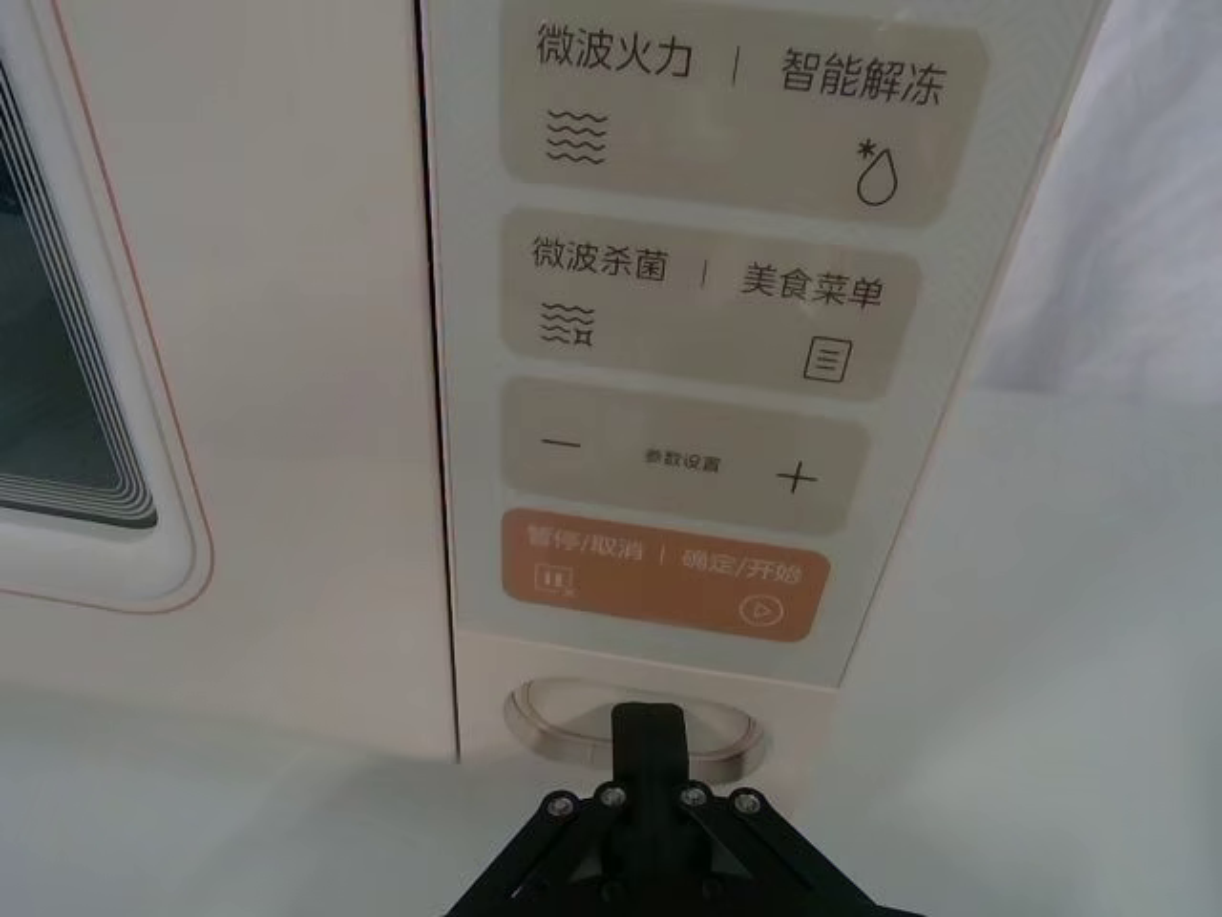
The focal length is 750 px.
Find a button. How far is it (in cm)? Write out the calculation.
Position in the image: (583, 444)
Endpoints: (503, 432), (857, 482)
Size in pixels = √((857 − 503)² + (482 − 432)²) = 358 px
Physical size ≈ 6.2 cm
Depth = focal length × physical size ÷ size in pixels = 750 × 6.2 ÷ 358 = 13.0 cm
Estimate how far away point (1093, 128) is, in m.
0.394
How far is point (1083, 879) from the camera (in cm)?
18.8
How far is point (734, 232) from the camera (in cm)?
10.7
